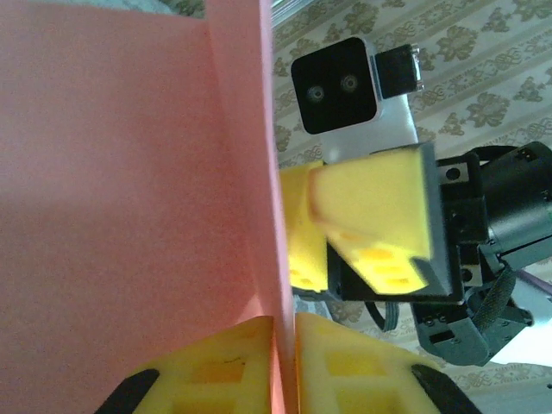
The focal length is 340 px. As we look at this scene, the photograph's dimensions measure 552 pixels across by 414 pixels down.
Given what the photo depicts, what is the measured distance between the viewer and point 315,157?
0.743m

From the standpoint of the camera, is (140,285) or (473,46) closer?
(140,285)

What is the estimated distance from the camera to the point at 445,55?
2.060 ft

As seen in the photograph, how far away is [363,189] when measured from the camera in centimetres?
9.4

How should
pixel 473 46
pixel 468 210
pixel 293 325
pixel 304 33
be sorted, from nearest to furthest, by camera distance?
pixel 293 325 < pixel 468 210 < pixel 473 46 < pixel 304 33

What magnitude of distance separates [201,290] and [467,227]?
0.117m

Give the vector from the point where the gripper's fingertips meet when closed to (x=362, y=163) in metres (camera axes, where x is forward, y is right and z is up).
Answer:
(0.001, 0.022, 0.047)

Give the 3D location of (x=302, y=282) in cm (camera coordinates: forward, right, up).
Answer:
(13.8, 1.0, -3.1)

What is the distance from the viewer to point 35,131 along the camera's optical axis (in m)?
0.148

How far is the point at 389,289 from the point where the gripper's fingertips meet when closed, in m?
0.048

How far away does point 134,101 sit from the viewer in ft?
0.499

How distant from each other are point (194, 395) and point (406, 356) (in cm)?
4.1

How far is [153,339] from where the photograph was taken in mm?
142

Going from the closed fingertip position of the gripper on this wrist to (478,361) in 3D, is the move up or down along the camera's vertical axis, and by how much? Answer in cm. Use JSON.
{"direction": "down", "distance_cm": 7.4}

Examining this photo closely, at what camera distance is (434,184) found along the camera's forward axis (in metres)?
0.106

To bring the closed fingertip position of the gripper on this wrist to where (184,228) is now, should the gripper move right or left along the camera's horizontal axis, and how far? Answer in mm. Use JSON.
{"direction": "left", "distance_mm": 44}

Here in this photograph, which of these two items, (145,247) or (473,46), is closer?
(145,247)

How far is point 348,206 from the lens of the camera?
93 mm

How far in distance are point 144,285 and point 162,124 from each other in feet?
0.236

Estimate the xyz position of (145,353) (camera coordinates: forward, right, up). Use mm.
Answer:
(141, -57, -62)

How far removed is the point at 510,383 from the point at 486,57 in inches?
23.30

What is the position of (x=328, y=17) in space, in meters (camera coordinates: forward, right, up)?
(0.710, 0.105, 0.404)

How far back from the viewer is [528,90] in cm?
58.1

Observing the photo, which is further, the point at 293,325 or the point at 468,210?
the point at 468,210

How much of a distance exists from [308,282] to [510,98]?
0.645 metres

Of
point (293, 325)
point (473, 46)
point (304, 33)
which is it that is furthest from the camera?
point (304, 33)

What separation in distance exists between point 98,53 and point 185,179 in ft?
0.231
